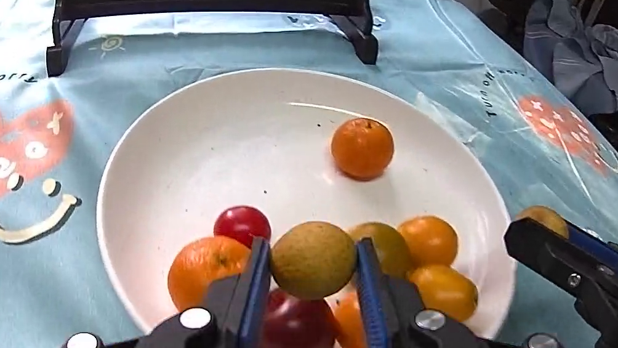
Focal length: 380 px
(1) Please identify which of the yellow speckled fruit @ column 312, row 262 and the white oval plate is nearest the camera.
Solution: the yellow speckled fruit
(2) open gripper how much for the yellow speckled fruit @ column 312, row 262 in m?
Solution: 0.026 m
